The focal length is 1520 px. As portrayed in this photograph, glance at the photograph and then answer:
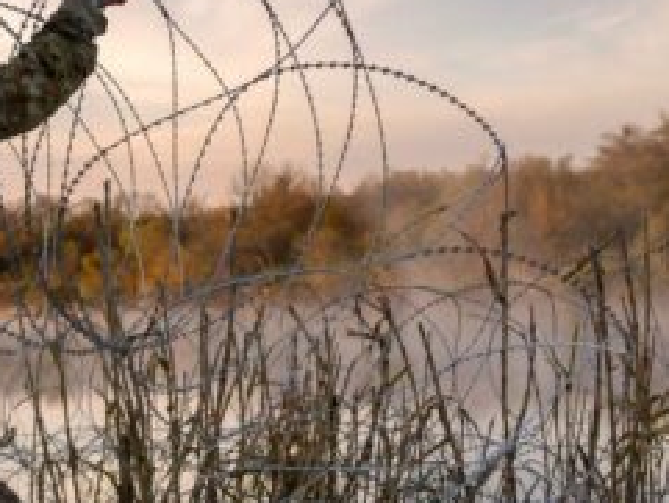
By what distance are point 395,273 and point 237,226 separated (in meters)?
0.81

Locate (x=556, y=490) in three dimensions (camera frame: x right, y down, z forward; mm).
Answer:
(655, 711, 4612)

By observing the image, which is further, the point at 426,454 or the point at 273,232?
the point at 273,232

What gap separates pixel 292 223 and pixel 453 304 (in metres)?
4.17

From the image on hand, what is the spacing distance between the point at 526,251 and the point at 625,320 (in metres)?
0.36

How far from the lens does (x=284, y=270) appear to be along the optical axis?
4.17 m

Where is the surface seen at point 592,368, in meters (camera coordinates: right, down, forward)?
(0.77, 0.35, 4.69)

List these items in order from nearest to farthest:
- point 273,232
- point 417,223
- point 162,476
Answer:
1. point 417,223
2. point 162,476
3. point 273,232

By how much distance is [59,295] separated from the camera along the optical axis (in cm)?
487

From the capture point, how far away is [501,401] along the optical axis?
15.1ft

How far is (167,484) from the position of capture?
509 cm

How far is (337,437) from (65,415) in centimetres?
101

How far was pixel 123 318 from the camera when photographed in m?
5.27

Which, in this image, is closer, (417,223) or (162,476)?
(417,223)

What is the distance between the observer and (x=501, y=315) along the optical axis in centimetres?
445

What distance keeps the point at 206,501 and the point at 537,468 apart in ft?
3.62

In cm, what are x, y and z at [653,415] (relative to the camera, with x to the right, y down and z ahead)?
(91, 47, 449)

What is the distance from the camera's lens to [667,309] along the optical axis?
630 cm

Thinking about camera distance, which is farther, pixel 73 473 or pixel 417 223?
pixel 73 473

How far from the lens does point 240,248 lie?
18.5 feet

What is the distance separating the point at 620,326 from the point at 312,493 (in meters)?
1.11

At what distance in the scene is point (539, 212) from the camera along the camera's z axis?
35.8 ft

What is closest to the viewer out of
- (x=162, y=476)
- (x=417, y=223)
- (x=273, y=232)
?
(x=417, y=223)
